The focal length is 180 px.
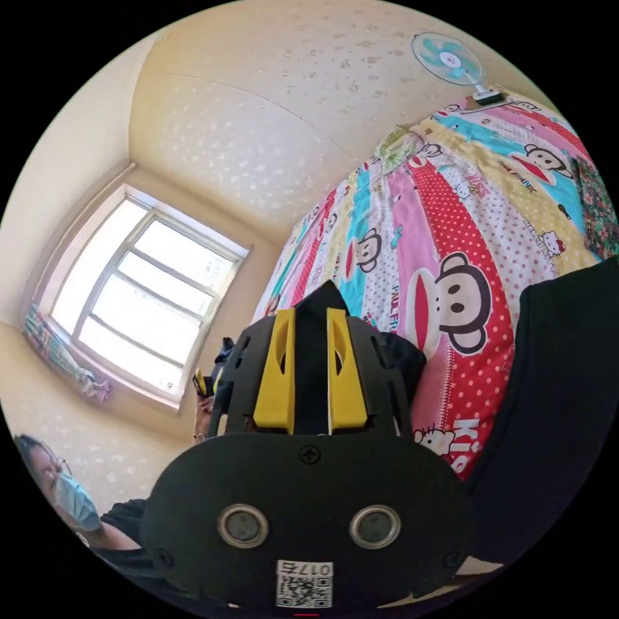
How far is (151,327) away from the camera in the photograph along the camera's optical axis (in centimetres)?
140.5

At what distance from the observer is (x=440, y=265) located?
0.31 metres

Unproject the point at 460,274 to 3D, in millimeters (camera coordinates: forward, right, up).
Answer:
(264, 281, 78)

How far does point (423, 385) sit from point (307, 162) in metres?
1.61

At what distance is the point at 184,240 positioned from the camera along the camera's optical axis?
5.483ft

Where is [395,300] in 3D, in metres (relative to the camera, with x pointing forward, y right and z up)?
(0.390, 0.197, 0.036)

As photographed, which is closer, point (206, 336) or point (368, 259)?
point (368, 259)

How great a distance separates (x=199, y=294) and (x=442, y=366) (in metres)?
2.08

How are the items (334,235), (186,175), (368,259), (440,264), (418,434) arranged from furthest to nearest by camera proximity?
(186,175)
(334,235)
(368,259)
(440,264)
(418,434)

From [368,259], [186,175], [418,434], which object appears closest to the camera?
[418,434]

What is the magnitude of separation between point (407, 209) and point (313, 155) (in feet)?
3.62

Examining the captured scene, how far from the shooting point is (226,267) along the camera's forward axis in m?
1.96

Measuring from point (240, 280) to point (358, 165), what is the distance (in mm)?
1534

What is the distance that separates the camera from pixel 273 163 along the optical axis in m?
1.18

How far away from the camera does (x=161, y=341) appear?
4.750 feet

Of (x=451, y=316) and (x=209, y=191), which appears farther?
(x=209, y=191)

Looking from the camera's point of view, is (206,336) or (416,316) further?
(206,336)

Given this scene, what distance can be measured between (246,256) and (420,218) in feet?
6.02

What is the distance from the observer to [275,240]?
205.8 cm

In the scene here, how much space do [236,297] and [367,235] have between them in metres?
1.53

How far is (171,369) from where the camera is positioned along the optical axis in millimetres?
1458

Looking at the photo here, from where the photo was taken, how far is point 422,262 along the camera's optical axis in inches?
14.10

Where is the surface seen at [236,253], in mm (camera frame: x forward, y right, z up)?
(1947, -863, 742)
